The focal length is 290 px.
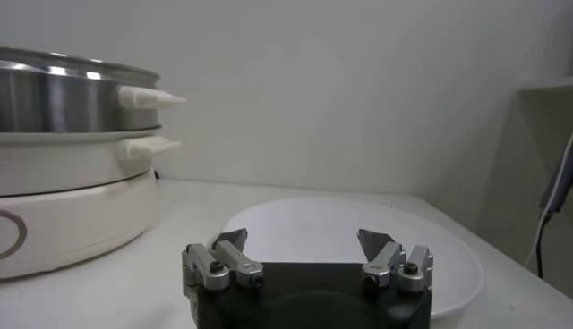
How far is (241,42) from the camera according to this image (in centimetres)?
65.0

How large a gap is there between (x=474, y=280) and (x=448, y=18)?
57.6 centimetres

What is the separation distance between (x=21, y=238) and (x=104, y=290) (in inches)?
3.62

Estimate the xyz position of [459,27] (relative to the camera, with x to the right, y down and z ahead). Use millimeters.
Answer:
(374, -305, 640)

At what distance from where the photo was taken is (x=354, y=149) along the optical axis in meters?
0.698

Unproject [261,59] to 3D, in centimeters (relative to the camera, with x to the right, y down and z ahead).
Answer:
(-6.3, -23.9, 65.7)

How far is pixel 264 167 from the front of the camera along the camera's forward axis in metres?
0.704

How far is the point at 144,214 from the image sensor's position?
0.397 m

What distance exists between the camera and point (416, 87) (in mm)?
668

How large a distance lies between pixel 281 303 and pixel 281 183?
1.912 ft

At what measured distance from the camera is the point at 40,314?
255 millimetres

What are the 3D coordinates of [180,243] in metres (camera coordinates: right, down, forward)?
(-0.148, 0.105, 0.395)

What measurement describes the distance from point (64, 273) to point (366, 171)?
0.592 metres

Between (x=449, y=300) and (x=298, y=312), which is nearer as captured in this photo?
(x=298, y=312)

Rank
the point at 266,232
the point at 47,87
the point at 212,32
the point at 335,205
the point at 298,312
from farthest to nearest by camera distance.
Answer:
the point at 212,32 > the point at 335,205 > the point at 266,232 > the point at 47,87 > the point at 298,312

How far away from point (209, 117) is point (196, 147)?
78 millimetres

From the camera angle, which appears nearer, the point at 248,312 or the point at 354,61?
the point at 248,312

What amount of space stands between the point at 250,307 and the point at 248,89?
1.957 feet

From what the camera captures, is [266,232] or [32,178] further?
[266,232]

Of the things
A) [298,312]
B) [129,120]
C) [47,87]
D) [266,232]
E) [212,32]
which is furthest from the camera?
[212,32]

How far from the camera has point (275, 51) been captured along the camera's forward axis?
65.2cm

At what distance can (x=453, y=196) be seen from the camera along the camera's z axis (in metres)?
0.724

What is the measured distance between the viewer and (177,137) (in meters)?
0.691
